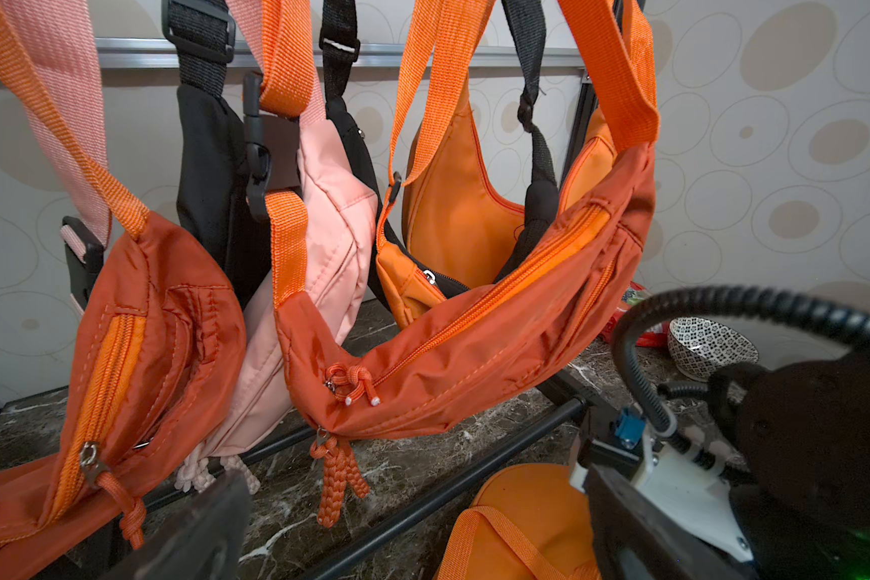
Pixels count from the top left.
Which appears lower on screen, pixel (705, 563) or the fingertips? pixel (705, 563)
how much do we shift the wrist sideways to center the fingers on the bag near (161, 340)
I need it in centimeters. left by 14.3 centimeters
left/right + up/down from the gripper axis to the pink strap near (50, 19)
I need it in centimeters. left by 16.7 centimeters and up by 12.5 centimeters
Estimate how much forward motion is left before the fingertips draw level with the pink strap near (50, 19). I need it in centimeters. ~12.8 centimeters
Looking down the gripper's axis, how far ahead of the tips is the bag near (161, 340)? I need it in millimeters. ~96 millimeters
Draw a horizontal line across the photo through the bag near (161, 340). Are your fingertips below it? yes
